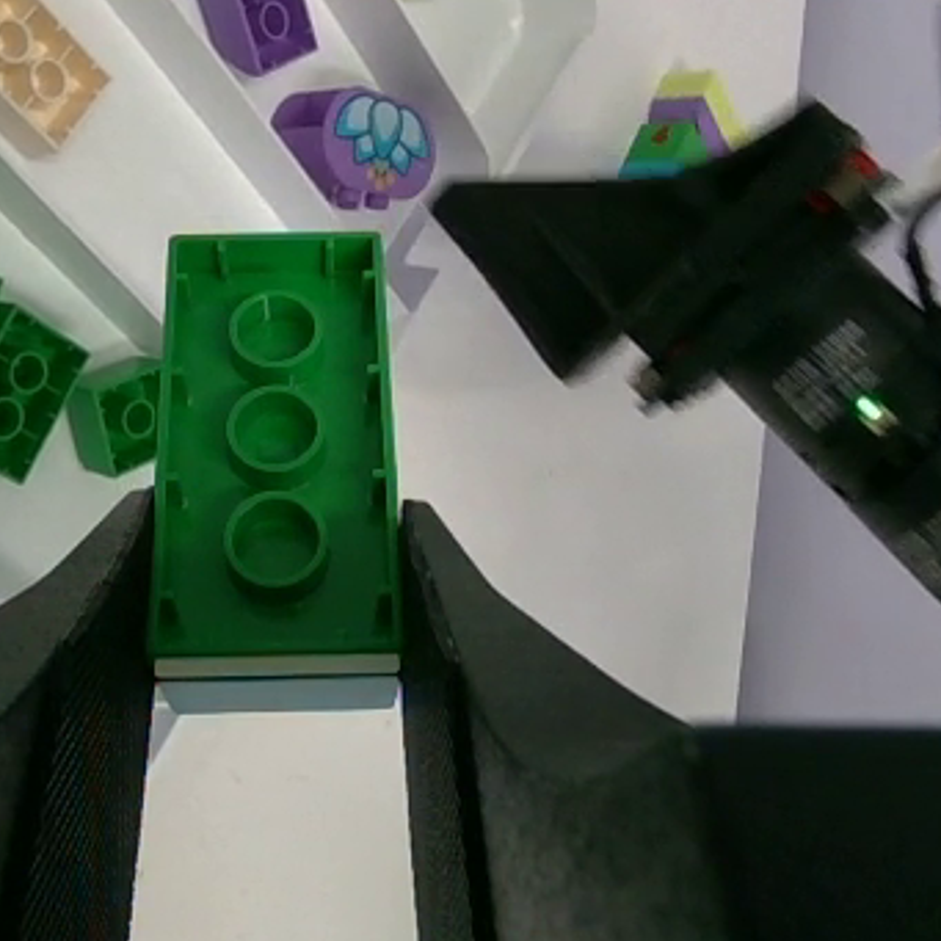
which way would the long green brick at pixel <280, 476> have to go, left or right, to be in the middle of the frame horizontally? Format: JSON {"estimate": "right"}
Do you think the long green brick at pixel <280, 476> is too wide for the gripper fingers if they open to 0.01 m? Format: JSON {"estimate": true}
